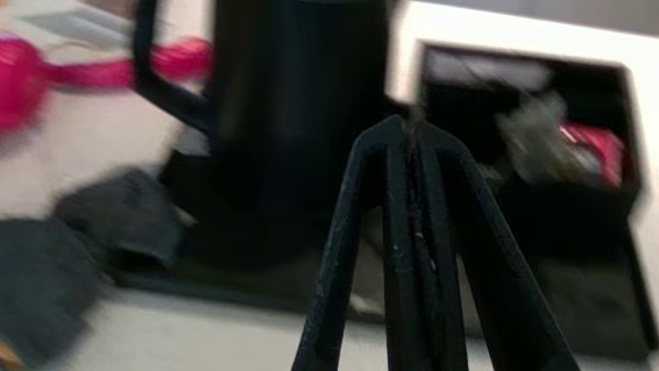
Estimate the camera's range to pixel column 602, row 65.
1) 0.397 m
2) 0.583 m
2
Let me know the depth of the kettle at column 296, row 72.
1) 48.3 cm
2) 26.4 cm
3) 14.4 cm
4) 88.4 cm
1
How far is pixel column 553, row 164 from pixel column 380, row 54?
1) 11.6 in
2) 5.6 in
2
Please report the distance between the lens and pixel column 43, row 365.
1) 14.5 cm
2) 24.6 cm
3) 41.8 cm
3
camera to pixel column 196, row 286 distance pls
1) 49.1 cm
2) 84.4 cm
1
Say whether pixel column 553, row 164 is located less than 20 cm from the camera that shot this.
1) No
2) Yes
1
